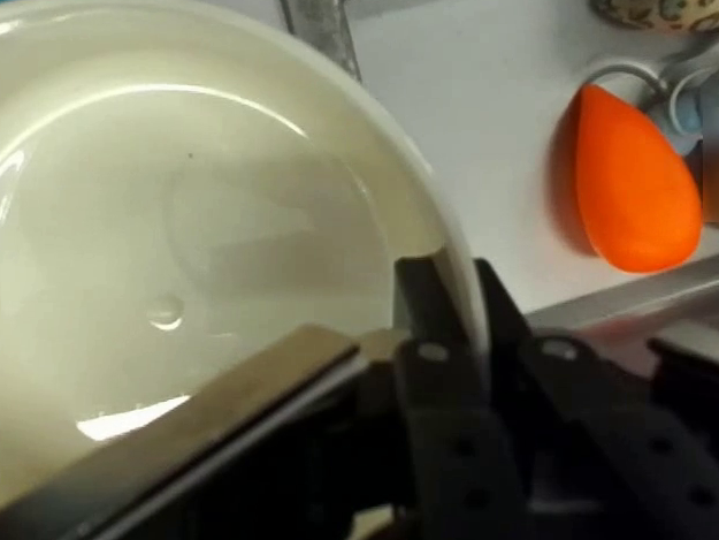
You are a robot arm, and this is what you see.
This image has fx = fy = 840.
- Is it more than 500 millimetres from the camera to pixel (574, 71)?
= no
- Let me know the depth of pixel (506, 268). Answer in mm. Leave out the unit.
= 314
- distance from camera to pixel (388, 13) in mm? Leave out the unit.
= 299
- pixel (525, 80) further from lens than pixel (185, 286)
= yes
- How far from the camera would you say pixel (21, 454) is in mm? Leave out the unit.
= 170
- How far would I have to move to get from pixel (21, 454) to pixel (574, 71) in a straight line in mm? Leave out the unit.
= 238
